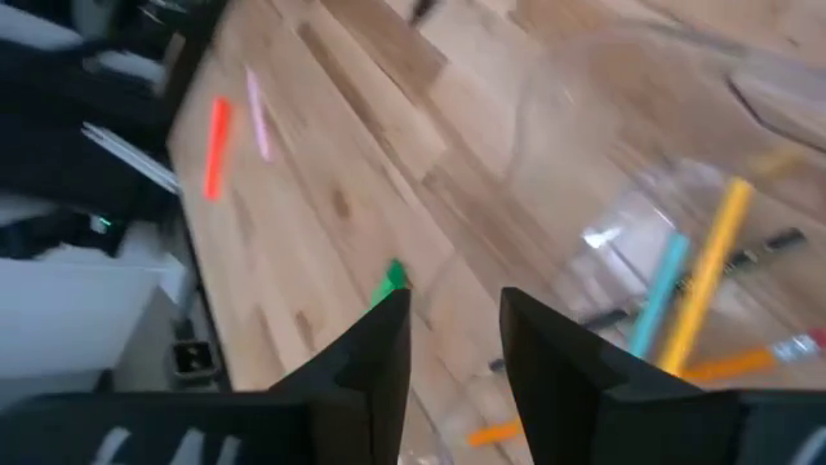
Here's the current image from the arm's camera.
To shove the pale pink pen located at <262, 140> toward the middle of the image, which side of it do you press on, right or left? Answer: left
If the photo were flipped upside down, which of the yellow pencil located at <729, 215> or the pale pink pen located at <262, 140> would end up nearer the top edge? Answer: the yellow pencil
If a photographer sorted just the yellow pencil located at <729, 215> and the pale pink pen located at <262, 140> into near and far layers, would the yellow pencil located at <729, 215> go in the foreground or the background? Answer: the foreground
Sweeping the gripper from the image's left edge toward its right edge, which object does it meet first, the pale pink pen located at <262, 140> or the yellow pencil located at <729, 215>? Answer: the pale pink pen
